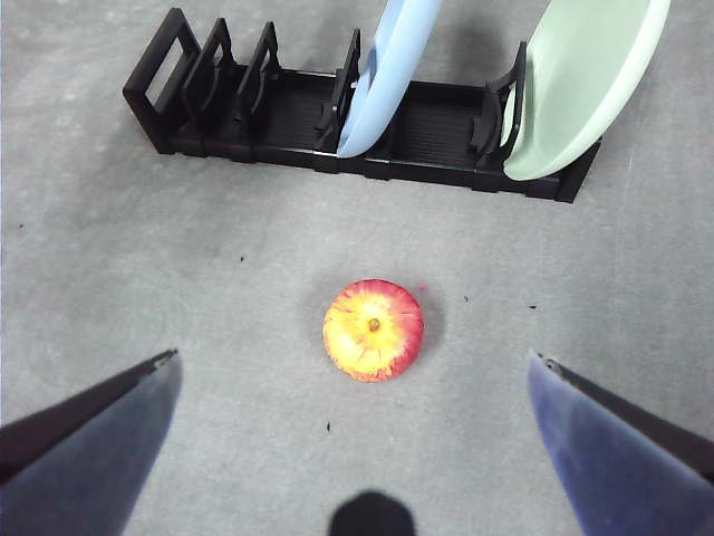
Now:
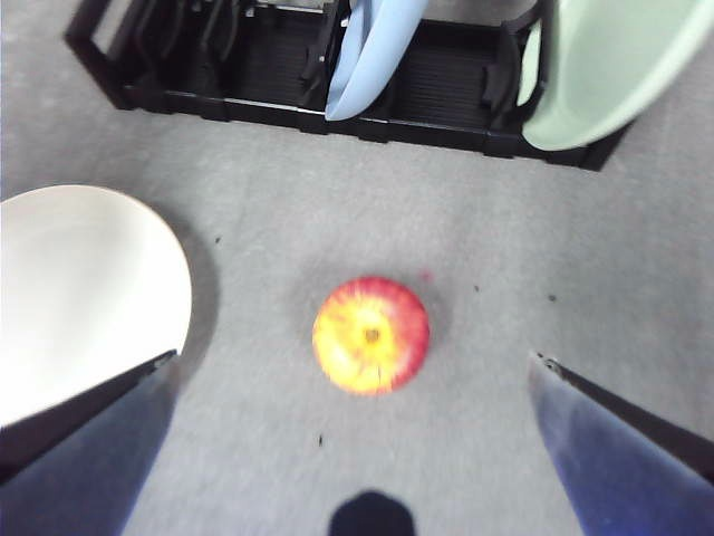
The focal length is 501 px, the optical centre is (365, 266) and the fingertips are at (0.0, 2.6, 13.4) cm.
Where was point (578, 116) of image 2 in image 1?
[549, 153]
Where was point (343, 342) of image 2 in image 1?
[348, 330]
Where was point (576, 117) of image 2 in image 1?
[547, 154]
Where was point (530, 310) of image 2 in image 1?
[513, 317]
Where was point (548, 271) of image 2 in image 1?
[529, 285]
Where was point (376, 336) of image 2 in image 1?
[377, 325]
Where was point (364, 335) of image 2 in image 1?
[367, 324]
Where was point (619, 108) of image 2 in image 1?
[577, 140]
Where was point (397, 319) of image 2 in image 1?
[395, 311]
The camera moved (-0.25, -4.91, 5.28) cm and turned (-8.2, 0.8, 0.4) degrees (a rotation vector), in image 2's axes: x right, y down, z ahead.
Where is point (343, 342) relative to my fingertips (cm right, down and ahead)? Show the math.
Same point in image 1: (348, 330)
Lens distortion: small
With the camera's turn undone = (348, 330) rotated by (8.2, -0.8, -0.4) degrees = (341, 258)
Parallax in y = 258 - 342 = -84 px
Pixels from centre = 258 - 266 = -8 px
Depth = (focal length × move down - pixels from centre × move ahead) / parallax = (501 × (-4.91) - (-8) × 5.28) / (-84) = (-2459.91 - (-42.24)) / (-84) = -2417.67 / (-84) = 28.8 cm
Right of the camera = (x - centre x) × depth / focal length = (343 - 365) × 28.8 / 501 = -1.3 cm
Down from the camera = (y - centre y) × depth / focal length = (342 - 266) × 28.8 / 501 = 4.4 cm
From the fingertips = (right, down, depth) - fingertips = (-1.3, 4.4, 28.8) - (0.0, 2.6, 13.4) = (-1.3, 1.8, 15.4) cm
Between the fingers? no
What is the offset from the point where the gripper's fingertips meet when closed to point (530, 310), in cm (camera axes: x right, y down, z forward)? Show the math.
Same point in image 1: (513, 317)
Lens distortion: small
With the camera's turn undone = (513, 317) rotated by (8.2, -0.8, -0.4) degrees = (505, 244)
Parallax in y = 244 - 310 = -66 px
Pixels from centre = 244 - 266 = -22 px
Depth = (focal length × move down - pixels from centre × move ahead) / parallax = (501 × (-4.91) - (-22) × 5.28) / (-66) = (-2459.91 - (-116.16)) / (-66) = -2343.75 / (-66) = 35.5 cm
Right of the camera = (x - centre x) × depth / focal length = (530 - 365) × 35.5 / 501 = 11.7 cm
Down from the camera = (y - centre y) × depth / focal length = (310 - 266) × 35.5 / 501 = 3.1 cm
From the fingertips = (right, down, depth) - fingertips = (11.7, 3.1, 35.5) - (0.0, 2.6, 13.4) = (11.7, 0.5, 22.1) cm
Between the fingers? no
